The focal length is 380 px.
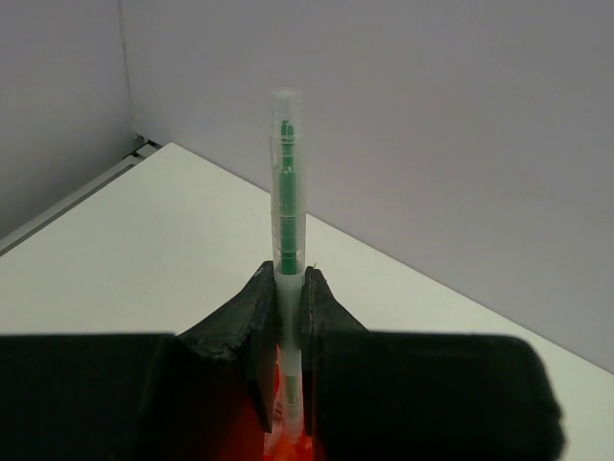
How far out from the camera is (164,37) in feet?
1.24

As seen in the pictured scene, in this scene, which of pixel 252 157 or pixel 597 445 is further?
pixel 252 157

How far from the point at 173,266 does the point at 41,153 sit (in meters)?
0.18

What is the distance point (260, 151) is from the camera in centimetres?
41.5

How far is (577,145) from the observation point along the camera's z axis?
0.922ft

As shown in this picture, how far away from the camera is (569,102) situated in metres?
0.27

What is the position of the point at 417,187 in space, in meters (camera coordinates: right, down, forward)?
(0.106, -0.044, 0.360)

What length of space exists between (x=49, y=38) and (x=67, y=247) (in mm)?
181

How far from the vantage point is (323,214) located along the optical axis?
1.411 ft

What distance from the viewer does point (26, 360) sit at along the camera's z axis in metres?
0.03

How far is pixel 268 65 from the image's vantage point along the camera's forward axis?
34.8 cm

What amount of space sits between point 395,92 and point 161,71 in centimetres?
25.5

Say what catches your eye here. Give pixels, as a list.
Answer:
- green pen (287,193)

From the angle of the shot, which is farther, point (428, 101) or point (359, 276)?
point (359, 276)

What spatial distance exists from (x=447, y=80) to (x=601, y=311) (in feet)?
0.88

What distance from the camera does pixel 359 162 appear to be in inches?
14.57

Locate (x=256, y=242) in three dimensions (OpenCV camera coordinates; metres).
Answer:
(-0.052, 0.009, 0.393)

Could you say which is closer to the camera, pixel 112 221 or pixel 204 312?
pixel 204 312
